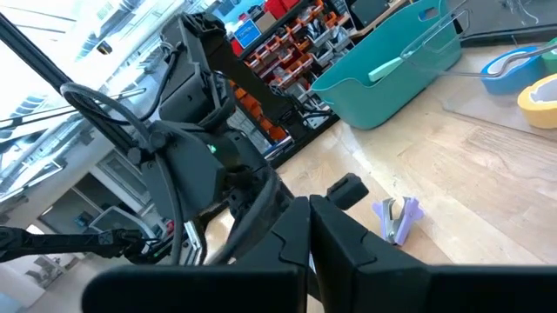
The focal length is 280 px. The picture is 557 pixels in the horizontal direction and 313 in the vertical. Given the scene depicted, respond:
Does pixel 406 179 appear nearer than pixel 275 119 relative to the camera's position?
Yes

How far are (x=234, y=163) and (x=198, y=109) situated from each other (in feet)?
0.278

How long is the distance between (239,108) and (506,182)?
267.8cm

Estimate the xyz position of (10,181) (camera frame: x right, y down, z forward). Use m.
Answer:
(-3.948, 0.326, 4.101)

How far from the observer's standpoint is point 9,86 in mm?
3265

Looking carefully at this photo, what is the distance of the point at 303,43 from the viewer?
2.239 m

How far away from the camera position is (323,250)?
0.269ft

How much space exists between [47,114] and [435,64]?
4734mm

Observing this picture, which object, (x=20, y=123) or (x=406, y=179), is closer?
(x=406, y=179)

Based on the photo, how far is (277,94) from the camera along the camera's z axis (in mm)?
667

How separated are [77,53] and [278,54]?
112.66 inches

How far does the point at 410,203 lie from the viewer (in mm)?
301

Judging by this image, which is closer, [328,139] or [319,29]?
[328,139]

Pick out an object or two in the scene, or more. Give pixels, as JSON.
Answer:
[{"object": "staple remover", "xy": [397, 217]}]

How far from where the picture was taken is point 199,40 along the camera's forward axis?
1.359 ft

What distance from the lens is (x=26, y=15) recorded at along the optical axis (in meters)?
3.088

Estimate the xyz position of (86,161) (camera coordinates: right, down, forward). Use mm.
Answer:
(-3118, 36, 4507)

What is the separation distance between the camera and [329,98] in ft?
1.767
